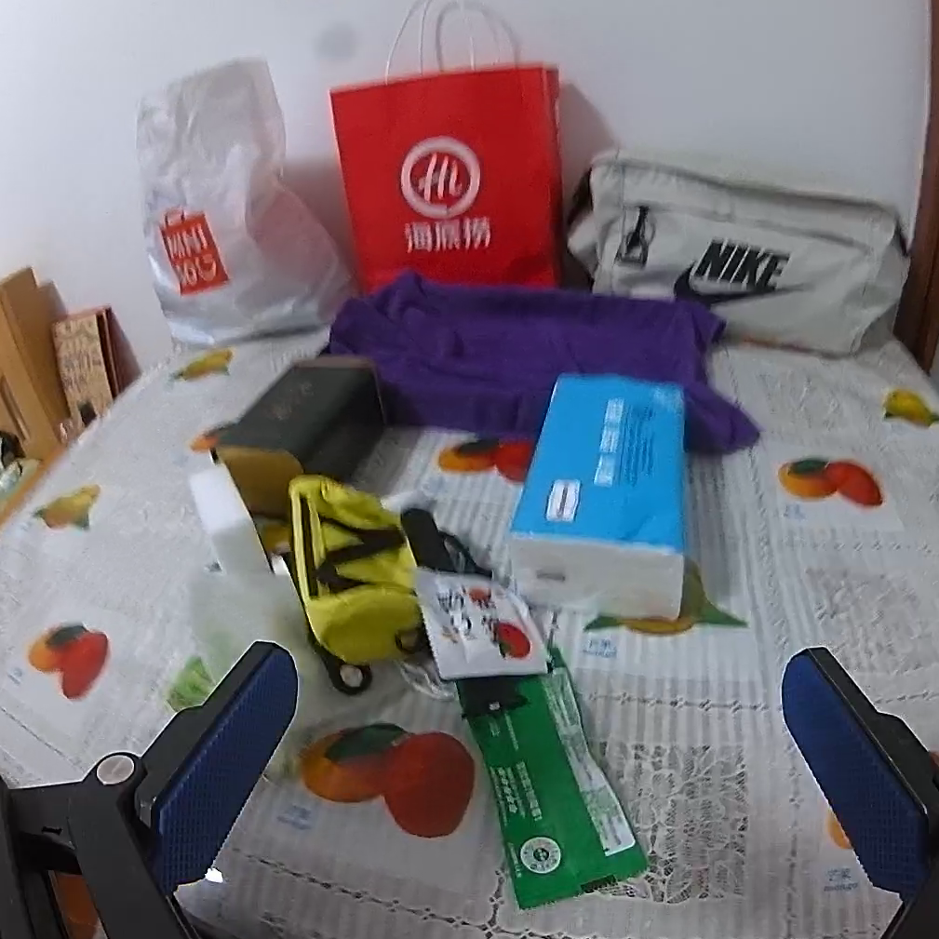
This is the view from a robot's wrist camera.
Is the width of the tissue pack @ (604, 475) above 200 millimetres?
No
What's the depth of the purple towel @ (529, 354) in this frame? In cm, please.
53.2 centimetres or so.
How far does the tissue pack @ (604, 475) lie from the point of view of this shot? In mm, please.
Roughly 303 millimetres.
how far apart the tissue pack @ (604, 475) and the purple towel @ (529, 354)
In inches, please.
Somewhere around 10.3 inches.
